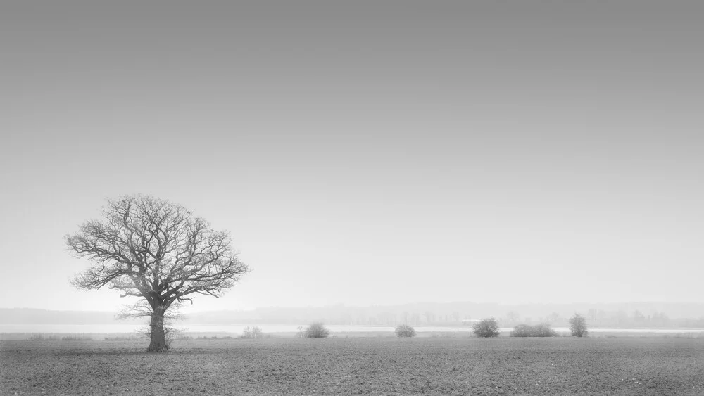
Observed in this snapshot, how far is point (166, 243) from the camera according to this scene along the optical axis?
138ft

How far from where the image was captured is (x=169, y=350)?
42.6 m

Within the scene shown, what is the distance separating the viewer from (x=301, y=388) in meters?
26.3

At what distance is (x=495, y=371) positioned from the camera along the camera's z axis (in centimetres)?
3216

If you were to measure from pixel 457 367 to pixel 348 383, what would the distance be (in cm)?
971

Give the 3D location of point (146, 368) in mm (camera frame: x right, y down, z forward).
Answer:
(-12476, 10357, 30016)

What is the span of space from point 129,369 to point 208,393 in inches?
306

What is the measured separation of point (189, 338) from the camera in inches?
2849

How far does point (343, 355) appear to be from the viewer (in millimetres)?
41281

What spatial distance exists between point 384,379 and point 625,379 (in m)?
14.1

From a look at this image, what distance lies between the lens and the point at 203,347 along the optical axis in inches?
1972

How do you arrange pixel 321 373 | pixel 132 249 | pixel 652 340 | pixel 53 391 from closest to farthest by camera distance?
1. pixel 53 391
2. pixel 321 373
3. pixel 132 249
4. pixel 652 340

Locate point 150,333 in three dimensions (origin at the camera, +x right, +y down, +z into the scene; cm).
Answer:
(-1689, 1132, 4134)

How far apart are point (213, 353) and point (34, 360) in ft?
42.4

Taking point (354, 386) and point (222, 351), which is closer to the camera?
point (354, 386)

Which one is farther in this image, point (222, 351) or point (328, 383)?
point (222, 351)

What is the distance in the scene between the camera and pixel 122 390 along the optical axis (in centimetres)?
2469

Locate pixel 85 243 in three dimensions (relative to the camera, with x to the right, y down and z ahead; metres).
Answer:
(-21.23, 3.59, 39.34)

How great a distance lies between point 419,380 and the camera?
28.6 m

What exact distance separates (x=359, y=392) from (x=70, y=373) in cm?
1661

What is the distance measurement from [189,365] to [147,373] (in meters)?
3.71

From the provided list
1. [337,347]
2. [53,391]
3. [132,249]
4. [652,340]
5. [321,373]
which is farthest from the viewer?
[652,340]

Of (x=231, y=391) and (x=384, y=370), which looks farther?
(x=384, y=370)
